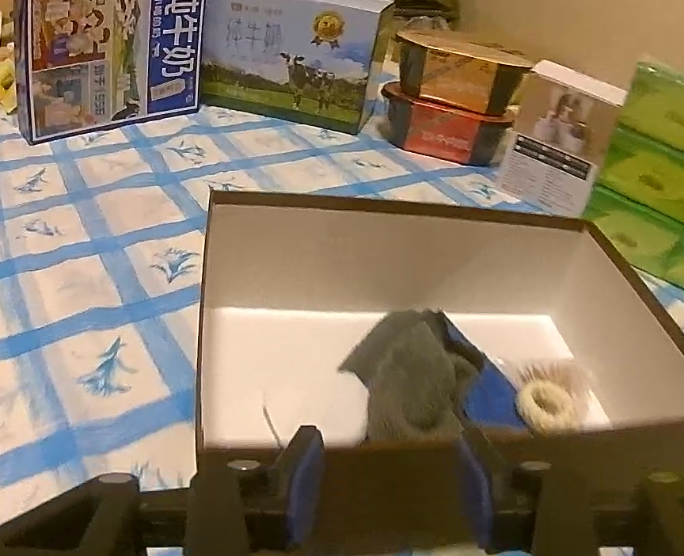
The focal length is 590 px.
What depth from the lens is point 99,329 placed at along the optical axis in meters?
0.469

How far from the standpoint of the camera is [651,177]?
64.8 cm

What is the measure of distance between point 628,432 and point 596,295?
222mm

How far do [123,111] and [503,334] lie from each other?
2.029 ft

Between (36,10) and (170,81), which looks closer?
(36,10)

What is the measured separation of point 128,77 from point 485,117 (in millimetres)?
521

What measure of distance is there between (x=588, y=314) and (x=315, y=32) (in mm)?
574

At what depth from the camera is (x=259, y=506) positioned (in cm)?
8.9

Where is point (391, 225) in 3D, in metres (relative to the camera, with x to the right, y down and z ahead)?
(0.040, -0.043, 0.484)

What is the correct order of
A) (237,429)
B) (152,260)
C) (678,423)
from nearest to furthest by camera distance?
1. (678,423)
2. (237,429)
3. (152,260)

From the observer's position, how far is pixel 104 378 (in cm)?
42.6

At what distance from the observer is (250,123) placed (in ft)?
2.859

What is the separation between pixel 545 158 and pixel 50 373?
2.118 ft

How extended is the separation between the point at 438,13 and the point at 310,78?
73.9cm

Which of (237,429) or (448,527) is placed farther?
(237,429)

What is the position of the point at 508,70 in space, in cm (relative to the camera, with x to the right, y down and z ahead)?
(22.9, -29.4, 77.1)

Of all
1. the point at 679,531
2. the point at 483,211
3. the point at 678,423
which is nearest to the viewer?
the point at 679,531

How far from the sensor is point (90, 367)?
1.420 feet

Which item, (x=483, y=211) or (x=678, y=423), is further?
(x=483, y=211)

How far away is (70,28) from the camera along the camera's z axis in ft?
2.240

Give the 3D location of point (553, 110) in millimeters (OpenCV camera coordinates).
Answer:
(274, -222, 718)

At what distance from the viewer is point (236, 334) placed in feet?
1.612

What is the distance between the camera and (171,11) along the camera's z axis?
770 mm
